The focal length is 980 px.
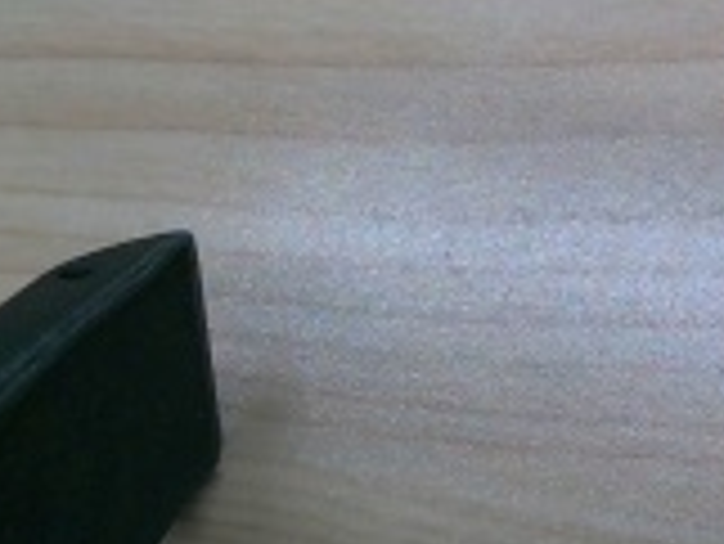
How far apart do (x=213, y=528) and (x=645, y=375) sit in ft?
0.15

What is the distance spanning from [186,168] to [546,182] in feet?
0.14

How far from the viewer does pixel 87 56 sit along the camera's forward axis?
0.13m

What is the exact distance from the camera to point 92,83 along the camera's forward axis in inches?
4.98

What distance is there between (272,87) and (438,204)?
2.6 centimetres

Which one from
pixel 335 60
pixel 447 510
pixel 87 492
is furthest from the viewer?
pixel 335 60

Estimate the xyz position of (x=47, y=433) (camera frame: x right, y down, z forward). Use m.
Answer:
(-0.020, 0.010, 0.070)

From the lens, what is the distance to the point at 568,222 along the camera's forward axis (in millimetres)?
107

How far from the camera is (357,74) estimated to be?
12.0 centimetres

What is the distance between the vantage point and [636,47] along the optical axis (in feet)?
0.38

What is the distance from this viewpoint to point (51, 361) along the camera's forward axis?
0.07 m

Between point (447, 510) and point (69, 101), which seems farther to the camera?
point (69, 101)

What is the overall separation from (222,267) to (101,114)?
0.03 meters

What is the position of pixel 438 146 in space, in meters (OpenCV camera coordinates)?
(0.009, -0.015, 0.114)

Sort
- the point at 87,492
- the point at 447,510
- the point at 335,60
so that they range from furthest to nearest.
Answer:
1. the point at 335,60
2. the point at 447,510
3. the point at 87,492

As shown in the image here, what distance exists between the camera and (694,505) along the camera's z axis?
0.305 feet

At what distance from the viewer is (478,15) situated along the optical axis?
12.0 centimetres

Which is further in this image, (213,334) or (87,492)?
(213,334)

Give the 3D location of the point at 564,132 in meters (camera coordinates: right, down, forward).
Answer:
(0.023, -0.016, 0.112)

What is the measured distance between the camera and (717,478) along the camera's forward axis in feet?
0.31

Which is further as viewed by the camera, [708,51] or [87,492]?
[708,51]

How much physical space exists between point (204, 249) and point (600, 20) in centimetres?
5.4
